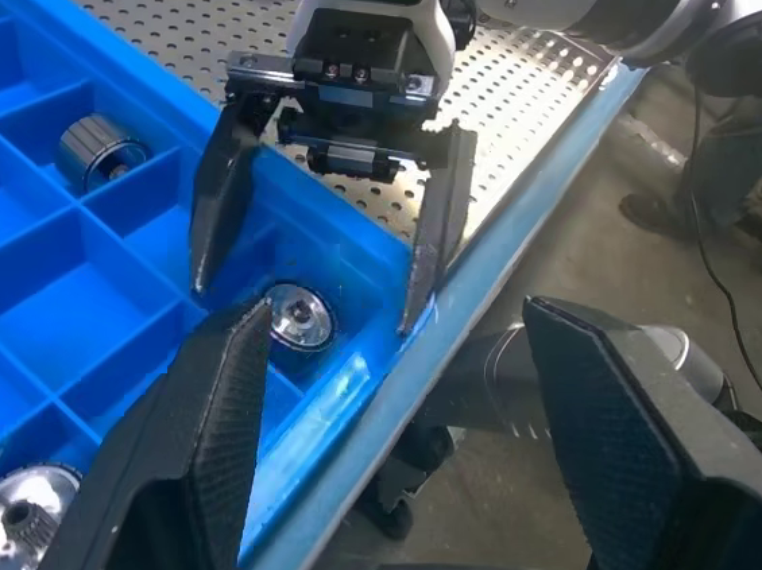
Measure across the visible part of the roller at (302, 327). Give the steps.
Actual size: about 2.7 cm
Opposite edges: (297, 286), (305, 351)
Size in pixels = sqrt((305 - 297)^2 + (351 - 286)^2) = 65 px
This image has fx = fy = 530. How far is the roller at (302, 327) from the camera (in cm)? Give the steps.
Distance = focal length * actual size / size in pixels = 530 * 2.7 / 65 = 22.0 cm
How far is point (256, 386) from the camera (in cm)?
9.3
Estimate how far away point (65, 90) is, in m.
0.23
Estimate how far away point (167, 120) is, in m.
0.22
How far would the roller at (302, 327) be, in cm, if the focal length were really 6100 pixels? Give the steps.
Distance = focal length * actual size / size in pixels = 6100 * 2.7 / 65 = 253.4 cm
